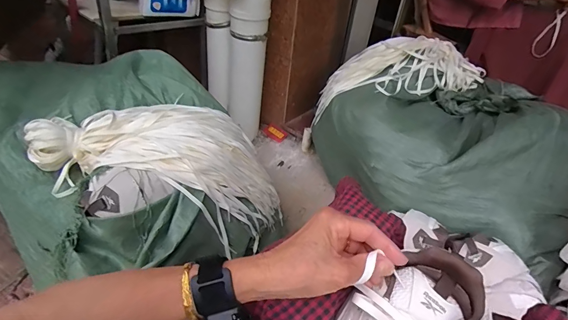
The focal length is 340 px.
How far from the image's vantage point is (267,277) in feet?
0.985

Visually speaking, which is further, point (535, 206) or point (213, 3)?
point (213, 3)

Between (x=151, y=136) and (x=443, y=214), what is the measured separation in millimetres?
611

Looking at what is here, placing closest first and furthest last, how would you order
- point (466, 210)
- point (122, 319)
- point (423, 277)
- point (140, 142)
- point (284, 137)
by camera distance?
point (122, 319) < point (423, 277) < point (140, 142) < point (466, 210) < point (284, 137)

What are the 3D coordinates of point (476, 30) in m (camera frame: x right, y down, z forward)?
(0.630, -0.422, 1.116)

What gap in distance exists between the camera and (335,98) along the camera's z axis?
3.064 ft

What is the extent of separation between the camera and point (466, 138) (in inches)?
30.50

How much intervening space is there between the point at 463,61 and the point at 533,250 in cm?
52.3

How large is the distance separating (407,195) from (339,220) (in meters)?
0.473

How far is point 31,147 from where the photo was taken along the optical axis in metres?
0.600

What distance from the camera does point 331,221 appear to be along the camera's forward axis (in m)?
0.324

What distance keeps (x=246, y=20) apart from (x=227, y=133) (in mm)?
408

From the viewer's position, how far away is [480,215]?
2.367ft

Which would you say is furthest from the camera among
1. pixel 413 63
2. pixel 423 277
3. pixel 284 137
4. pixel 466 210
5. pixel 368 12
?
pixel 368 12

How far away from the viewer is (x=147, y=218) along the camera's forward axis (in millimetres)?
567

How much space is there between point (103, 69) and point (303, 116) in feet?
2.189

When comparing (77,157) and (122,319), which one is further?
(77,157)

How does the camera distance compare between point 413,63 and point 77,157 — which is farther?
point 413,63

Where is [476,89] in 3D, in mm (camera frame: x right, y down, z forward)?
(507, -185, 901)

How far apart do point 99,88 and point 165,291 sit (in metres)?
0.586

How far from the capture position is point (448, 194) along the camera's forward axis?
71.9cm

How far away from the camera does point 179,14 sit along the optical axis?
1070mm

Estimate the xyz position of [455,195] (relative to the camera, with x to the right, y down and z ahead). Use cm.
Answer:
(36.2, 7.4, 72.0)
